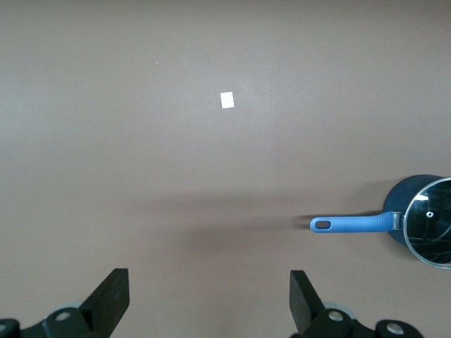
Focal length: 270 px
How far is the small pale scrap from me, looking through this camera, in centimetres? A rough figure will do.
Answer:
Around 55 centimeters
Find how much the small pale scrap is above or below the end effector axis, per the wrist camera. In centimetres, please. A rough figure will do.
Answer:
18 centimeters up
